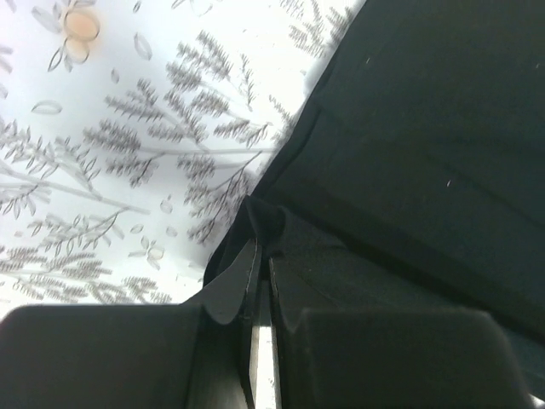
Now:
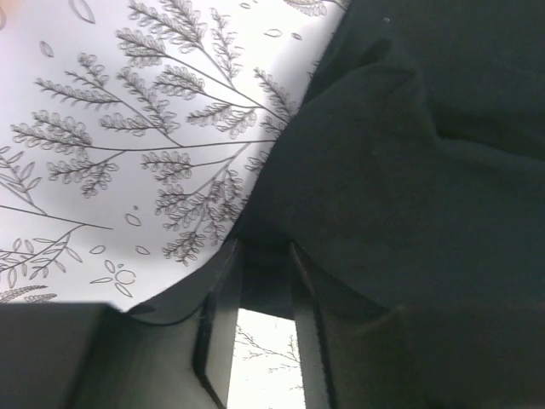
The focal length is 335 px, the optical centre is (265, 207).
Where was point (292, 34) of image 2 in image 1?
[300, 71]
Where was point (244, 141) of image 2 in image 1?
[257, 150]
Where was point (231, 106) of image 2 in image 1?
[248, 123]
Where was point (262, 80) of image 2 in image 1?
[273, 105]
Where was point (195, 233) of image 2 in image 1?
[214, 220]
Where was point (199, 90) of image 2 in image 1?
[224, 110]
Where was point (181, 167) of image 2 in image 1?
[206, 168]
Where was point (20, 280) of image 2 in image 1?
[75, 250]
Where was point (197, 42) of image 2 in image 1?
[225, 74]
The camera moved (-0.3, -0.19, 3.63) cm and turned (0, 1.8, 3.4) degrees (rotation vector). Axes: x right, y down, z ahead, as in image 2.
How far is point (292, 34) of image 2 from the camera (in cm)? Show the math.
In image 1: (300, 71)
Lens distortion: small
With the camera's turn undone = (300, 71) rotated by (0, -1.8, -3.4) degrees = (281, 70)
Shift in y = 70 - 34 = 36 px
Pixels from centre = 70 - 207 = -137 px
Depth = (focal length × move down - pixels from centre × move ahead) / shift = (335 × (-0.19) - (-137) × 3.63) / 36 = (-63.65 - (-497.31)) / 36 = 433.66 / 36 = 12.0 cm
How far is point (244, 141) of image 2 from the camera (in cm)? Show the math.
In image 1: (257, 150)
Lens distortion: small
With the camera's turn undone = (257, 150) rotated by (0, -1.8, -3.4) degrees = (243, 151)
Shift in y = 151 - 141 = 10 px
Pixels from centre = 151 - 207 = -56 px
Depth = (focal length × move down - pixels from centre × move ahead) / shift = (335 × (-0.19) - (-56) × 3.63) / 10 = (-63.65 - (-203.28)) / 10 = 139.63 / 10 = 14.0 cm
